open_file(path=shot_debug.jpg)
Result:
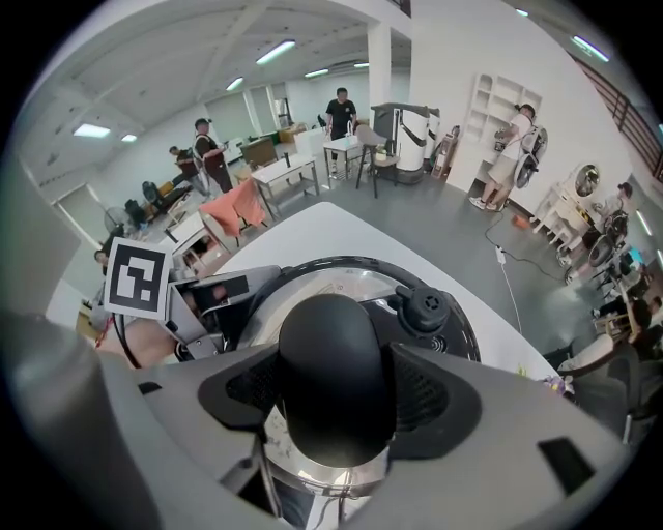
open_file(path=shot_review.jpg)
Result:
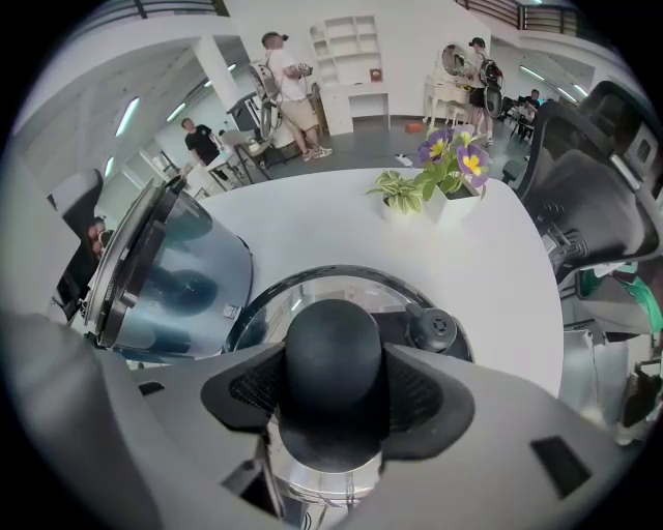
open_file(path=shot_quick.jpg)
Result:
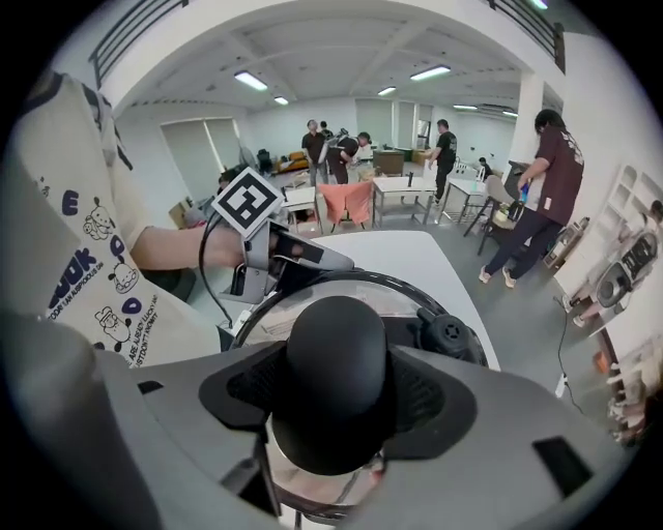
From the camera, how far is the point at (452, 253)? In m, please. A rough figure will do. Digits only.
1.5

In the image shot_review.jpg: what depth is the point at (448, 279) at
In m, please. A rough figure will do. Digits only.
0.2

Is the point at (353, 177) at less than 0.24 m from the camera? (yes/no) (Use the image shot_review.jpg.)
no

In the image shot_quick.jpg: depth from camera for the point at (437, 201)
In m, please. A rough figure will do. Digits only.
2.6

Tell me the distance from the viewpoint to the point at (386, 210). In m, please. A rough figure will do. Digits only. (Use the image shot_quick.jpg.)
2.0

